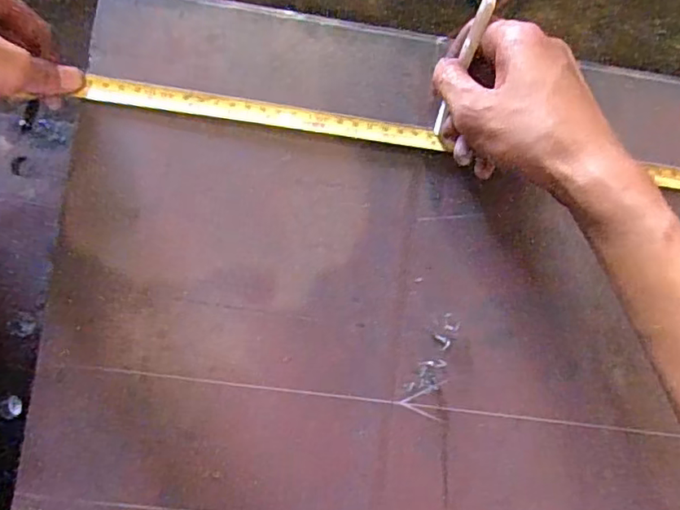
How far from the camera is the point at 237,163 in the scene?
1.199 ft

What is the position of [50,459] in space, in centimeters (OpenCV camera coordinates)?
(-17.1, 12.1, 34.4)

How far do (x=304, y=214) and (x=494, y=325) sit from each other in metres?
0.143

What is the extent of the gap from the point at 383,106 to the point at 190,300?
177 mm

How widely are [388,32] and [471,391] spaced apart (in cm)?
24.1

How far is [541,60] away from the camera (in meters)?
0.288

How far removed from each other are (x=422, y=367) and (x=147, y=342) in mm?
171

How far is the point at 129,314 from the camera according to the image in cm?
35.5

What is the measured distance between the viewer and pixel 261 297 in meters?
0.362

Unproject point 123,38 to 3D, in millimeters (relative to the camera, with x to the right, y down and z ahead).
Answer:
(-137, -137, 367)

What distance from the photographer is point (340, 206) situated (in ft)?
1.203

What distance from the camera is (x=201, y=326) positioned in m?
0.358

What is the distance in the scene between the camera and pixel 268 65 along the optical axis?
1.213ft

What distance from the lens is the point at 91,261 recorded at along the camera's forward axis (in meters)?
0.356

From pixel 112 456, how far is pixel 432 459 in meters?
0.195

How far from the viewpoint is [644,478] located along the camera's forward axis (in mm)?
358

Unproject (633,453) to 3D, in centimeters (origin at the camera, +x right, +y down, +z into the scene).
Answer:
(19.0, 12.8, 35.8)

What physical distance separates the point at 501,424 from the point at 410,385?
65 millimetres
